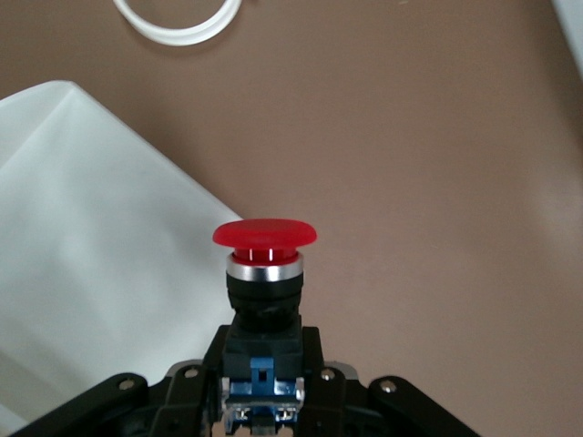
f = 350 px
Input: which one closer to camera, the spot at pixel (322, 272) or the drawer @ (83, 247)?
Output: drawer @ (83, 247)
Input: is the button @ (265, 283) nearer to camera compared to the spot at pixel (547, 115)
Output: yes
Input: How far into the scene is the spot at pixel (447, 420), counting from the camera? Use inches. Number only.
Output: 3.7
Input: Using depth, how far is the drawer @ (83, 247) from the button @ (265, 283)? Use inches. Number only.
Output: 9.1
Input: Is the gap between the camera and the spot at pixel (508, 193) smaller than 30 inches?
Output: yes
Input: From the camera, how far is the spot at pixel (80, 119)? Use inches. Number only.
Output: 11.4
